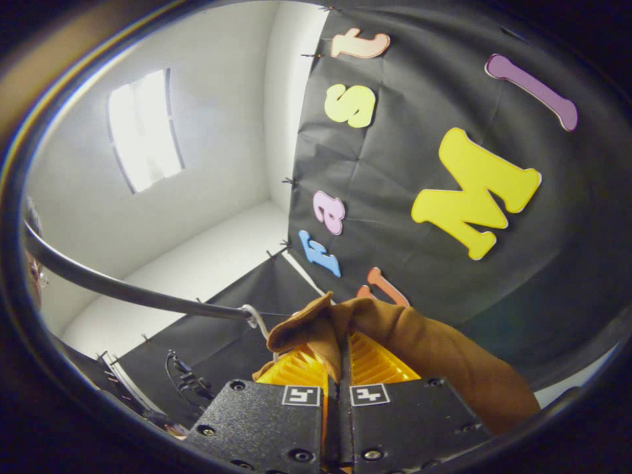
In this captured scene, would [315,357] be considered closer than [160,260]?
Yes

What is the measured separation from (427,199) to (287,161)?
1.471 metres

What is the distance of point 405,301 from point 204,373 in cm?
149.5

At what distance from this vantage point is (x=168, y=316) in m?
1.700

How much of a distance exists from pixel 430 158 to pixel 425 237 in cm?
28.2

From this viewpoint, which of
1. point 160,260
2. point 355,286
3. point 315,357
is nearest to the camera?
point 315,357

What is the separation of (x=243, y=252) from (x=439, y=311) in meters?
1.923

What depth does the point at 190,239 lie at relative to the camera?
2.207 meters

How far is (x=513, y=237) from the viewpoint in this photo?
35.4 centimetres

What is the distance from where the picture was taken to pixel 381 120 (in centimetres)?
57.2

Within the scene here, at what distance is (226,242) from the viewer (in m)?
2.221

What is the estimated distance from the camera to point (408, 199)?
0.616 meters

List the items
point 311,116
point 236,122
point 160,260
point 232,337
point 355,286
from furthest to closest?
point 160,260 > point 236,122 > point 232,337 > point 355,286 > point 311,116

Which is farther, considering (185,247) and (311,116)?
(185,247)

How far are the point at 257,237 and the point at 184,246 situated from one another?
0.981 meters

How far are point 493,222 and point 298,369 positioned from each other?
1.865 ft

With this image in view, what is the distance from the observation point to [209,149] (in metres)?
1.642

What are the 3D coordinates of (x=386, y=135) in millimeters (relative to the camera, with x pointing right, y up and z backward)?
(221, 375, -583)

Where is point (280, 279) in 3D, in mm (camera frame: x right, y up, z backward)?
(-241, -317, -1359)

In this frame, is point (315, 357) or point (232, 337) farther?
point (232, 337)

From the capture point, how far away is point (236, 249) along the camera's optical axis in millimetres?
2157

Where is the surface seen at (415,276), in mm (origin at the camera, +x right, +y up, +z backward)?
(358, -161, -693)

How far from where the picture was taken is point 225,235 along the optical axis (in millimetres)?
2278
